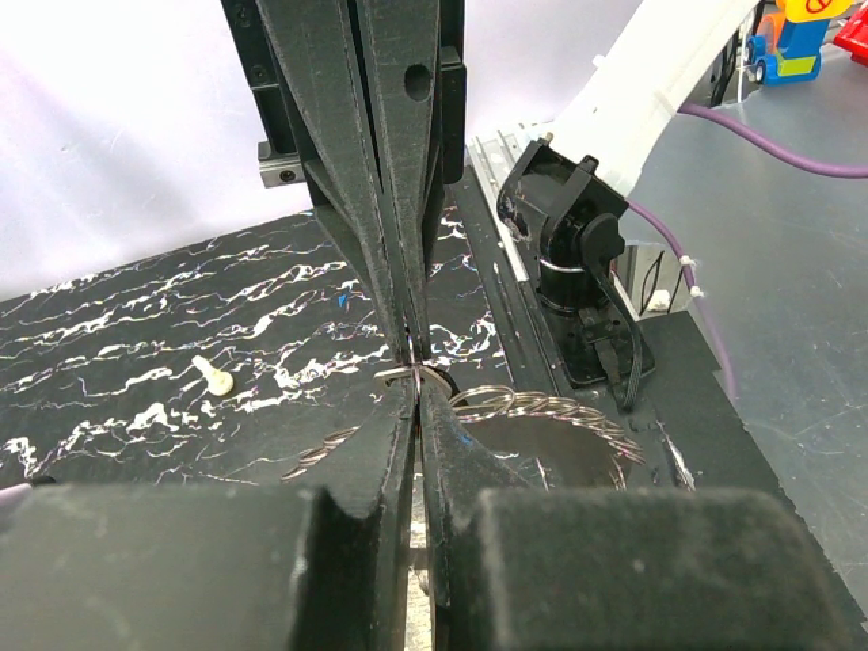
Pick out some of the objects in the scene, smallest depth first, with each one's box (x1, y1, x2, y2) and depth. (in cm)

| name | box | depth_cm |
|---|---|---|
| small cream plastic piece | [647, 289, 671, 312] | 47.1 |
| small cream plastic piece | [193, 355, 233, 397] | 51.0 |
| colorful toy truck | [745, 0, 853, 85] | 58.2 |

